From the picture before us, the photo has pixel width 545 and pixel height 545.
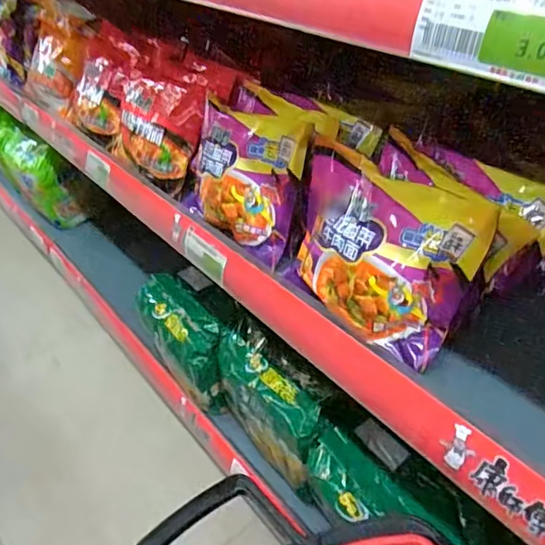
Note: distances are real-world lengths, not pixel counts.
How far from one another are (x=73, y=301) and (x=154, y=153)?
53.6cm

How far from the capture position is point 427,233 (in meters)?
0.401

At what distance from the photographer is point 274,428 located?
62.5cm

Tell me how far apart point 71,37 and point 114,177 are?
0.834 ft

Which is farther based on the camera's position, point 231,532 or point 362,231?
point 231,532

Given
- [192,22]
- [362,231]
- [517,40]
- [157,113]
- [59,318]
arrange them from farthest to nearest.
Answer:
1. [59,318]
2. [192,22]
3. [157,113]
4. [362,231]
5. [517,40]

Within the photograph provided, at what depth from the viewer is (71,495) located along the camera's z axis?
96.9cm

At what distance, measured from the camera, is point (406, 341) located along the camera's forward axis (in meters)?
0.440

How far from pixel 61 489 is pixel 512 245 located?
90.9cm

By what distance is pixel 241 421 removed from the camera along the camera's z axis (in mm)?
698

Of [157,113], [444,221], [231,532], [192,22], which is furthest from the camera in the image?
[231,532]

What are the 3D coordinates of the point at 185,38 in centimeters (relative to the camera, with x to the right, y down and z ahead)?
(-11.9, -31.9, 71.5)

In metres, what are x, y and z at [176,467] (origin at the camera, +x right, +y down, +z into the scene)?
(-0.182, 0.368, 0.990)

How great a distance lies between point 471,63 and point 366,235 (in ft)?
0.641

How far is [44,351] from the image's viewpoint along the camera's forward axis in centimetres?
101.3

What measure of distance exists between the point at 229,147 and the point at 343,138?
0.122 meters

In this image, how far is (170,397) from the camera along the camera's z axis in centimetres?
83.4

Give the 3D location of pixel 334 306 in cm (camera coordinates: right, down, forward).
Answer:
(5.5, 3.0, 46.3)

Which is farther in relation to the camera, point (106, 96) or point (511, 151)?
point (106, 96)

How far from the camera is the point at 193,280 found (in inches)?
31.70

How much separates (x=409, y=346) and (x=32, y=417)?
824 millimetres

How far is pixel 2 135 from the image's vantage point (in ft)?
3.665

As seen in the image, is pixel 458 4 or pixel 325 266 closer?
pixel 458 4
